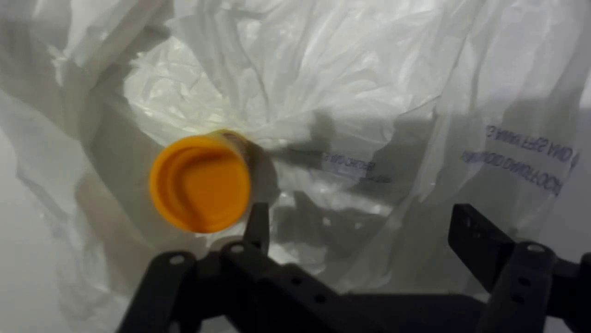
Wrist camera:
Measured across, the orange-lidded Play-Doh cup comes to 51 mm.
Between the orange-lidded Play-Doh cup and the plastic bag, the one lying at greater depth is the plastic bag.
